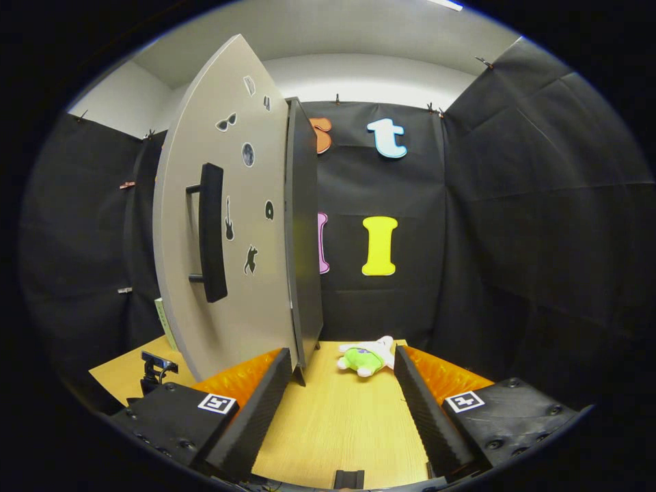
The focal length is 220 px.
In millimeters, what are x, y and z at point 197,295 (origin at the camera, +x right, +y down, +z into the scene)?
(-128, 53, 179)

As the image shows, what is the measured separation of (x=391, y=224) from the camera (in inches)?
37.03

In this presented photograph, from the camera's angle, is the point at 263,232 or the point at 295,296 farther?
the point at 295,296

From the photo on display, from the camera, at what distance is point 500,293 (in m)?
0.557

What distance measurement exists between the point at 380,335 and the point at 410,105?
4.657 feet

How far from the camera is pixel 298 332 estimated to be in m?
0.484

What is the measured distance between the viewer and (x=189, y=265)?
0.568 ft

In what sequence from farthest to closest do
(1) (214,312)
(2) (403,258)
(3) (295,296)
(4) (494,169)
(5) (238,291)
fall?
1. (2) (403,258)
2. (4) (494,169)
3. (3) (295,296)
4. (5) (238,291)
5. (1) (214,312)

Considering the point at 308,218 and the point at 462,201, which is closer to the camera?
the point at 308,218

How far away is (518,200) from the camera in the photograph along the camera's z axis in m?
0.473

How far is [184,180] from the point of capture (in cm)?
16.1

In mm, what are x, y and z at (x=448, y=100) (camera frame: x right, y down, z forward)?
(714, -1029, 895)

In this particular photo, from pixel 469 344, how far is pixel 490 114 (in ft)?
3.463

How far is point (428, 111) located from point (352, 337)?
1.442 m

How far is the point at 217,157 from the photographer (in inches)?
8.33

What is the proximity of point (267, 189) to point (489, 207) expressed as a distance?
74.5 centimetres

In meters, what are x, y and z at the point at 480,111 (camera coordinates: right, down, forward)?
(0.604, -0.638, 0.560)

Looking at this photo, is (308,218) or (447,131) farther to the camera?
(447,131)

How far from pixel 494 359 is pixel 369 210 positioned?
2.867ft

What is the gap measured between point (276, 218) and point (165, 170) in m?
0.286

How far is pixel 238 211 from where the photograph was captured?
27.0 cm

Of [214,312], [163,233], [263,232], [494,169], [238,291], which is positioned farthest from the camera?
[494,169]

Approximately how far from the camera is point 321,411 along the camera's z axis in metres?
0.396
